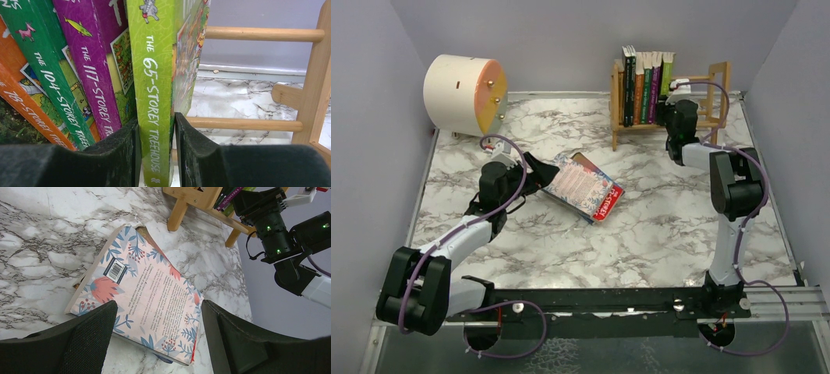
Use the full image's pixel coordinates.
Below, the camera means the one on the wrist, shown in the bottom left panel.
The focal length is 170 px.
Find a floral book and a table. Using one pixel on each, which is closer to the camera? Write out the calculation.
Floral book: pixel (152, 300), depth ~ 23.7 cm
Table: pixel (46, 249), depth ~ 21.2 cm
Comparison: 21.2 < 23.7
Answer: table
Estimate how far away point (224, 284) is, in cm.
58.8
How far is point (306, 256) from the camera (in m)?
0.350
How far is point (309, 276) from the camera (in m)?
0.350
